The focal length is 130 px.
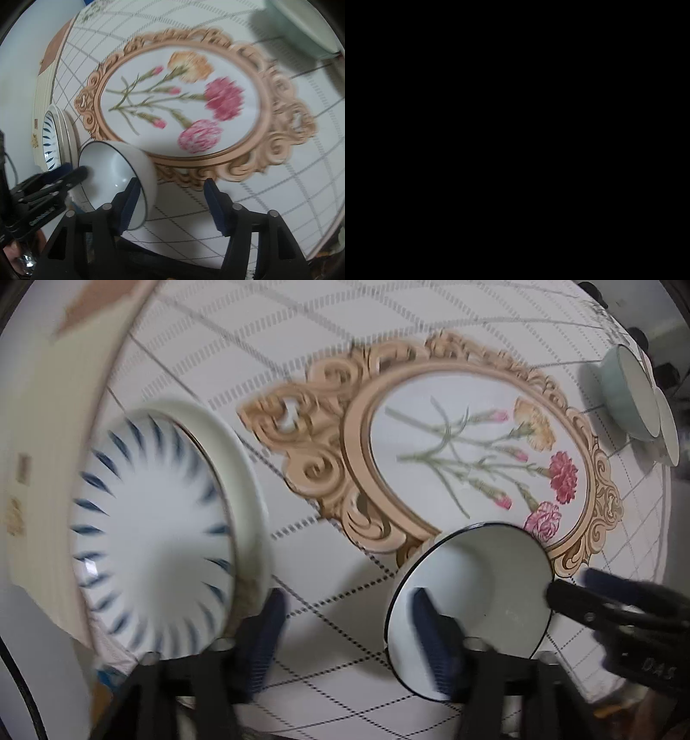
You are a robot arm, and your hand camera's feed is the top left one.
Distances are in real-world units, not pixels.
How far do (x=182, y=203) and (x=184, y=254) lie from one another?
0.402ft

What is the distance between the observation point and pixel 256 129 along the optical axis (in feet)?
0.387

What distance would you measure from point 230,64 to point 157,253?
328 mm

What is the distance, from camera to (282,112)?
0.104 meters

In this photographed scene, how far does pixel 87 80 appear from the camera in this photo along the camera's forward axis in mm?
186

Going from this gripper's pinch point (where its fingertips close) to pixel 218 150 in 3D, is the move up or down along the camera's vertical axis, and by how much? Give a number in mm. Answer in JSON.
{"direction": "up", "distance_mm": 32}

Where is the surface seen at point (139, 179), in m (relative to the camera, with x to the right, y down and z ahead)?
(-0.029, 0.029, 0.112)

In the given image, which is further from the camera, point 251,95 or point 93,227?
point 251,95

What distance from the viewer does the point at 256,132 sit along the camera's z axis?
119 millimetres

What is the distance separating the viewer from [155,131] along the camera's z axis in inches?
6.16

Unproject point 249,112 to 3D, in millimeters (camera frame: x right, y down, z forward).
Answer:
(79, -35, 118)

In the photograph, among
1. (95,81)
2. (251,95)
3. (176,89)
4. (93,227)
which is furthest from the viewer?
(95,81)

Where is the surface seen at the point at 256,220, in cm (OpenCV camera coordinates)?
(5.3, 4.7, 6.2)

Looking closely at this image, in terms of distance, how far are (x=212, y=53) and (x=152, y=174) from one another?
0.154 meters

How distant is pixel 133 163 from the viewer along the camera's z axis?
0.119m

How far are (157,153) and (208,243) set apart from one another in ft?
0.516

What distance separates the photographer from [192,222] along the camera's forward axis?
16.2 cm

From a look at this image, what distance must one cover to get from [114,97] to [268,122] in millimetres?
198

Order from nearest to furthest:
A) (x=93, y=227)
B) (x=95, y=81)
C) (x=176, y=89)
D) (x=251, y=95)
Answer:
(x=93, y=227), (x=251, y=95), (x=176, y=89), (x=95, y=81)

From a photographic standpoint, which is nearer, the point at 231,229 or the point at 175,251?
the point at 231,229

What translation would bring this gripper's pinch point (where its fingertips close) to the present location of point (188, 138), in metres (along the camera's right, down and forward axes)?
(0.017, -0.045, 0.015)

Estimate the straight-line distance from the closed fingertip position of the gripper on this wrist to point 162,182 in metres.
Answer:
0.040

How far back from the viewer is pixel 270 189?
0.395 ft

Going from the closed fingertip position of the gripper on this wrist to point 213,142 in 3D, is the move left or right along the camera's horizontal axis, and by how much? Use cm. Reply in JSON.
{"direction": "right", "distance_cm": 4.3}

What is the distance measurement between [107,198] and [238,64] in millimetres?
236

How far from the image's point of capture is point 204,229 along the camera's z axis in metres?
0.158
